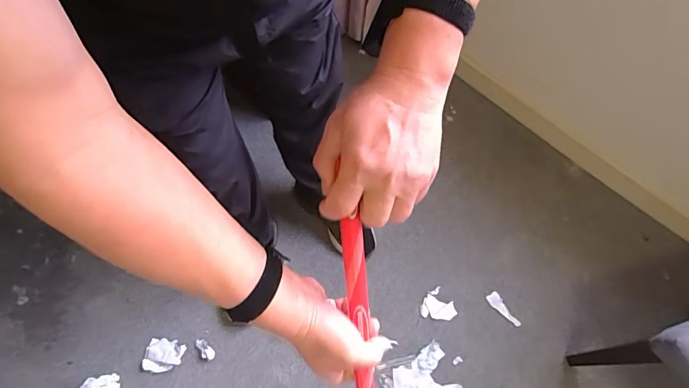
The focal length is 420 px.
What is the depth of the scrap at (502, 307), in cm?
111.9
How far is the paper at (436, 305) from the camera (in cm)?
112.1
